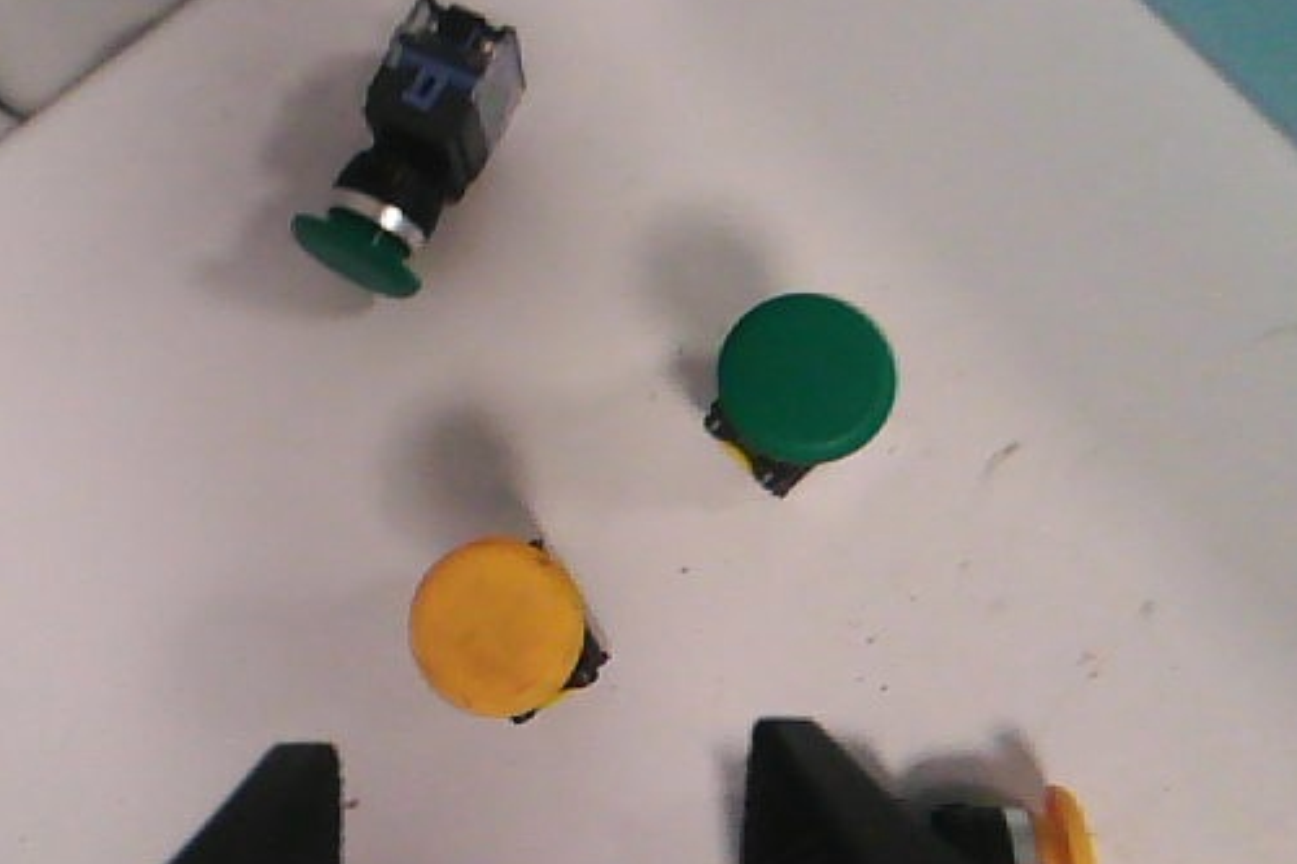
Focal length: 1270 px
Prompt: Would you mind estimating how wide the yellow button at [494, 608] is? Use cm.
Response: Roughly 3.8 cm

